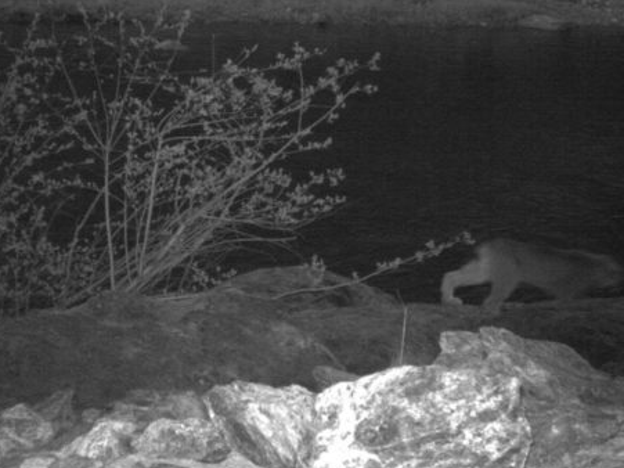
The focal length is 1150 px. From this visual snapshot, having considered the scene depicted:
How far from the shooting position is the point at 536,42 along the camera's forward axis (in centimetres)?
2697

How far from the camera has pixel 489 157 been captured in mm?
15342

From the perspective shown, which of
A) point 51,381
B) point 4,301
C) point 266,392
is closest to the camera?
point 266,392

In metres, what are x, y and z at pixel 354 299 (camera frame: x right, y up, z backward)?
(0.31, -0.47, -8.34)

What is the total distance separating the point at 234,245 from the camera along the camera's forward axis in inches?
393

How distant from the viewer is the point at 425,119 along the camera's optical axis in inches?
686

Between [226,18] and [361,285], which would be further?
[226,18]

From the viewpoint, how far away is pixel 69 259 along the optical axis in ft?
23.8

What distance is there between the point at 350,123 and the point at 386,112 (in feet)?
3.72

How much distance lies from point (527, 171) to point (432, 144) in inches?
61.6

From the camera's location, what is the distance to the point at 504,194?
13.5 meters

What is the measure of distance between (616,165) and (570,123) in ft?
8.86

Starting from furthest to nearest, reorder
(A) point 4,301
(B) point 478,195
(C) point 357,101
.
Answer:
(C) point 357,101
(B) point 478,195
(A) point 4,301

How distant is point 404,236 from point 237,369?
5.76m

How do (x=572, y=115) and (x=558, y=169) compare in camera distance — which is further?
(x=572, y=115)

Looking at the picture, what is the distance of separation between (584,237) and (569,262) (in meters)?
2.91

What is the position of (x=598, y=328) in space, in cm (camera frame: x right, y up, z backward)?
(185, -61, -755)

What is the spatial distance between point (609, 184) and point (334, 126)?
13.4ft

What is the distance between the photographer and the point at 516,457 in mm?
4193

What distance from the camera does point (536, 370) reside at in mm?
5361

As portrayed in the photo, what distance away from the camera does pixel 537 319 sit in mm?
7724

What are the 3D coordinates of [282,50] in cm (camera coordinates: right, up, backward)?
(-56, 354, -2207)

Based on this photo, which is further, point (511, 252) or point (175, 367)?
point (511, 252)
